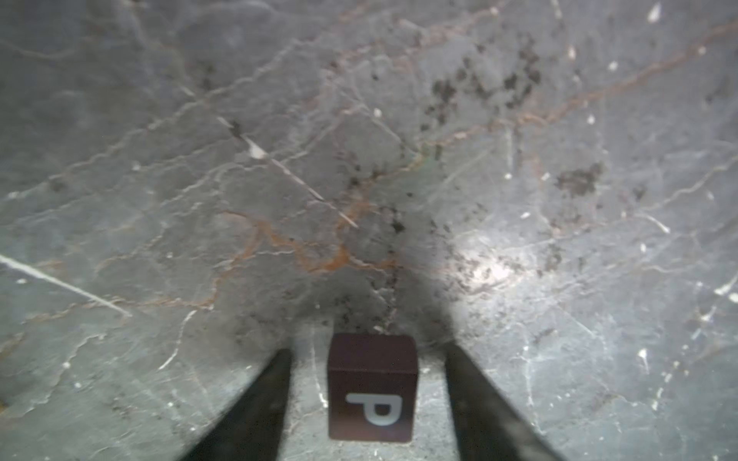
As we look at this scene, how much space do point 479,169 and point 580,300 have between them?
5.8 centimetres

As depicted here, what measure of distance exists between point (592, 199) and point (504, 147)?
3.2 cm

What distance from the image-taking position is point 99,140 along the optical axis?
0.246 ft

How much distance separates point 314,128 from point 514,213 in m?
0.064

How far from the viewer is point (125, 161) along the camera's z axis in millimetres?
77

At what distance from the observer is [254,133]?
0.074 metres

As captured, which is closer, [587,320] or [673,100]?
[673,100]

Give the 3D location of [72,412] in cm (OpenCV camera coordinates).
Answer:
(-12.5, 7.6, 10.9)

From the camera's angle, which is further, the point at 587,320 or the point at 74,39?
the point at 587,320

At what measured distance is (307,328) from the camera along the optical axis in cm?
9.3

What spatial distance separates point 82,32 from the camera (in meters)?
0.067

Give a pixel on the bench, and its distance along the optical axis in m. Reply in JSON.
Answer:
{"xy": [360, 160], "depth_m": 0.075}

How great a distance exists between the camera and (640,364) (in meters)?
0.095

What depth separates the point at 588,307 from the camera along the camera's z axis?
0.089 meters

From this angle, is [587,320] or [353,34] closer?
[353,34]

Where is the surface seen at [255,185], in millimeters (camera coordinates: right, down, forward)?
(-34, -10, 78)

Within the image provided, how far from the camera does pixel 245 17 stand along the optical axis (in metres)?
0.065

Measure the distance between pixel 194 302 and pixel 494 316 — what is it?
0.346 feet
